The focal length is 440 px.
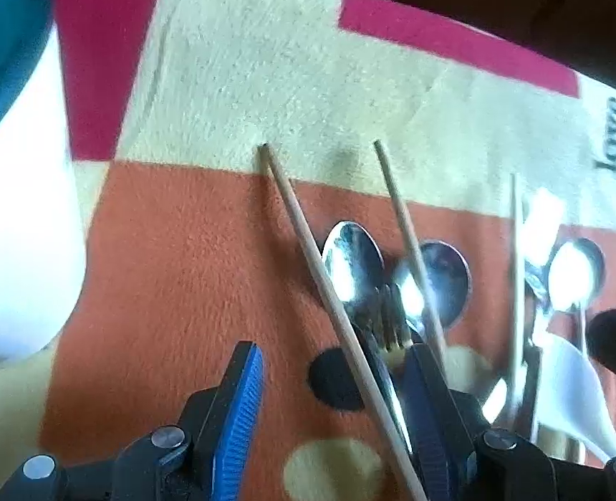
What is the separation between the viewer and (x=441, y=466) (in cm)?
7.7

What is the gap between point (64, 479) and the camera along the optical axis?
69 mm

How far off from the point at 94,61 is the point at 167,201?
3.34 inches

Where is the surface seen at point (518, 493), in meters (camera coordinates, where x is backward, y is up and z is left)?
(-0.061, -0.042, -0.036)

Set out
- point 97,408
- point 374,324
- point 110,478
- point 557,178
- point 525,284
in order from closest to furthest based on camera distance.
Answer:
point 110,478 → point 97,408 → point 374,324 → point 525,284 → point 557,178

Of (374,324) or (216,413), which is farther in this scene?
(374,324)

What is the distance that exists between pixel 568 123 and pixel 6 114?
0.924ft

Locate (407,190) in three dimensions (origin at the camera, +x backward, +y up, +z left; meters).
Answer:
(-0.220, 0.031, -0.050)

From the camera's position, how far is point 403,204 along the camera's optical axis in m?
0.200

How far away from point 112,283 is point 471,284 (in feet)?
0.549

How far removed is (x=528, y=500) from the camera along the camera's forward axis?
5.9cm

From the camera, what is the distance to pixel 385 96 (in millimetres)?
216

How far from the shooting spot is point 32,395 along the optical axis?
0.144 m

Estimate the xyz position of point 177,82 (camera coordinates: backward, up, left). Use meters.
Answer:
(-0.198, 0.081, 0.064)

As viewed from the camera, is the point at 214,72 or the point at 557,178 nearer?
the point at 214,72

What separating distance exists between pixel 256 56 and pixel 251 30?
15 mm

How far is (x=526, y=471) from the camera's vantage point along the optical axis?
0.217 feet

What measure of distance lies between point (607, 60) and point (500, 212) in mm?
659

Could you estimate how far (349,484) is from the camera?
15.6 centimetres

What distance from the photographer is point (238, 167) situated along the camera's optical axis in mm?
205

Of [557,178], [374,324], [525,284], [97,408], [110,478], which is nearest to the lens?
[110,478]

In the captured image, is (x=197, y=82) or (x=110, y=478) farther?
(x=197, y=82)

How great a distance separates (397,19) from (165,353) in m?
0.200
